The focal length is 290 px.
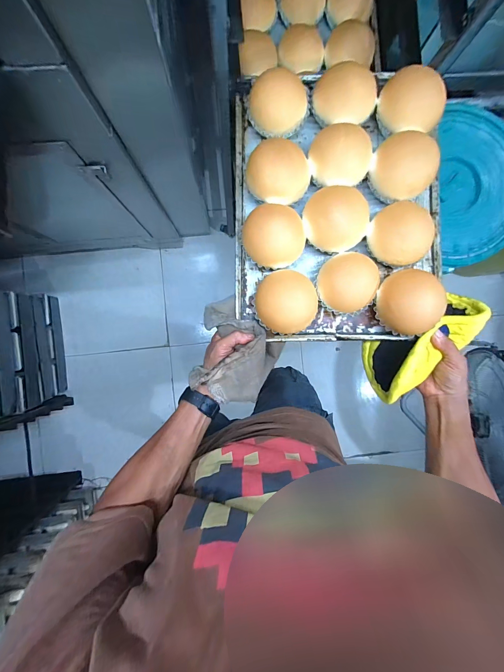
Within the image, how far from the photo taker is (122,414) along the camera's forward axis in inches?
49.83

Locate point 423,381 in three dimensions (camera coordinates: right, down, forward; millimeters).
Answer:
(270, 72, 456)

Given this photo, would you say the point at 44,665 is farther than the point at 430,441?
No

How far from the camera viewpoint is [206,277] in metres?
1.28

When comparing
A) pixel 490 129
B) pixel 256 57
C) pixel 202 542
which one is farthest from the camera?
pixel 490 129

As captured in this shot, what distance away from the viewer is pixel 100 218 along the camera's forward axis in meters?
1.00

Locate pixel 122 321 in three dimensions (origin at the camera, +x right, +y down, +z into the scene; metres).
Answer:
(-0.570, -0.064, 1.275)

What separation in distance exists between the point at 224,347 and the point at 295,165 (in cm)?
28.8

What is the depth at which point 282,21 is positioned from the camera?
59.3 cm

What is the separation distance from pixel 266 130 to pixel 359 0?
1.304 feet

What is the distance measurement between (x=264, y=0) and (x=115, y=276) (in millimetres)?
1014

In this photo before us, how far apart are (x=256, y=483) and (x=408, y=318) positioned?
12.28 inches

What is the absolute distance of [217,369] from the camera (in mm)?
408

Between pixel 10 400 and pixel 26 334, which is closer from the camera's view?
pixel 10 400

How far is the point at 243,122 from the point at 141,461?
54.9 centimetres

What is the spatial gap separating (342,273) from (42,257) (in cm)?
134.3

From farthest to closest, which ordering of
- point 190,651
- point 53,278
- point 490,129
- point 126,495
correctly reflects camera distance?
1. point 53,278
2. point 490,129
3. point 126,495
4. point 190,651

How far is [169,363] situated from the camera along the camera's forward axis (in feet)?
4.19

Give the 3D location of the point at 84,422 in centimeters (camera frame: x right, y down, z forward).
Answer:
(-72.9, 37.5, 125.5)

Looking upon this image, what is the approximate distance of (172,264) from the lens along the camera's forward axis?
125.6 centimetres

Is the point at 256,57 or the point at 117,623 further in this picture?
the point at 256,57

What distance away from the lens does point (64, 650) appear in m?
0.19

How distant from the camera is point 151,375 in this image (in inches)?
50.07
